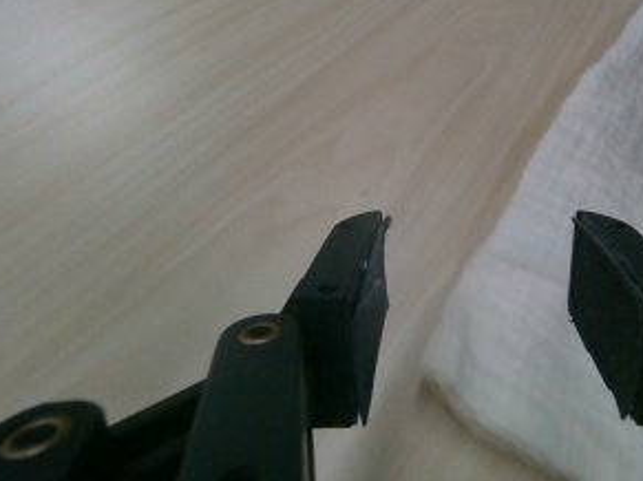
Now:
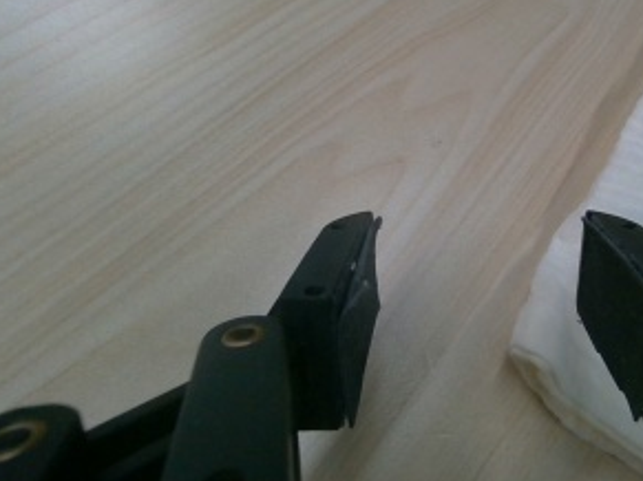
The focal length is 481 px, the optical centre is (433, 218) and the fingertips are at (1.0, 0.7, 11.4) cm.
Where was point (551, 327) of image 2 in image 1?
[453, 350]
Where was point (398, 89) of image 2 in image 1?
[331, 146]
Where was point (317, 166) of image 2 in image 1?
[260, 218]
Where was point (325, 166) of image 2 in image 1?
[267, 218]
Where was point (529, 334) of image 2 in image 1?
[435, 356]
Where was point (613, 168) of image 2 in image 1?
[513, 206]
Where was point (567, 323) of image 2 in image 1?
[467, 345]
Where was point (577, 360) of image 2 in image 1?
[480, 374]
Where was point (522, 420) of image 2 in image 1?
[435, 428]
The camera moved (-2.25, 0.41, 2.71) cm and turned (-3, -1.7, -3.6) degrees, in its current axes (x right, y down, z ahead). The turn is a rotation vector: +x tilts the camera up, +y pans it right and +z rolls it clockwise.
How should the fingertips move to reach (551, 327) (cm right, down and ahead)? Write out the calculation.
Match in image 1: (453, 350)
Lens distortion: small
Without the rotation = (453, 350) rotated by (3, 1.7, 3.6) degrees = (460, 325)
Parallax in x = 460 − 551 = -91 px
Pixels from centre = 460 − 433 = 27 px
Depth = (focal length × move right − pixels from centre × move ahead) / parallax = (481 × (-2.25) − 27 × 2.71) / (-91) = (-1082.25 − 73.17) / (-91) = -1155.42 / (-91) = 12.7 cm
Right of the camera = (x − centre x) × depth / focal length = (551 − 433) × 12.7 / 481 = 3.1 cm
Down from the camera = (y − centre y) × depth / focal length = (327 − 218) × 12.7 / 481 = 2.9 cm
Offset = (right, down, depth) − fingertips = (3.1, 2.9, 12.7) − (1.0, 0.7, 11.4) = (2.1, 2.2, 1.3) cm
Between the fingers? no
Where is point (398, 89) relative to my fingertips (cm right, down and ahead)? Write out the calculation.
Match in image 1: (331, 146)
Lens distortion: small
Without the rotation = (331, 146) rotated by (3, 1.7, 3.6) degrees = (350, 115)
Parallax in x = 350 − 398 = -48 px
Pixels from centre = 350 − 433 = -83 px
Depth = (focal length × move right − pixels from centre × move ahead) / parallax = (481 × (-2.25) − (-83) × 2.71) / (-48) = (-1082.25 − (-224.93)) / (-48) = -857.32 / (-48) = 17.9 cm
Right of the camera = (x − centre x) × depth / focal length = (398 − 433) × 17.9 / 481 = -1.3 cm
Down from the camera = (y − centre y) × depth / focal length = (89 − 218) × 17.9 / 481 = -4.8 cm
Offset = (right, down, depth) − fingertips = (-1.3, -4.8, 17.9) − (1.0, 0.7, 11.4) = (-2.3, -5.5, 6.5) cm
Between the fingers? no
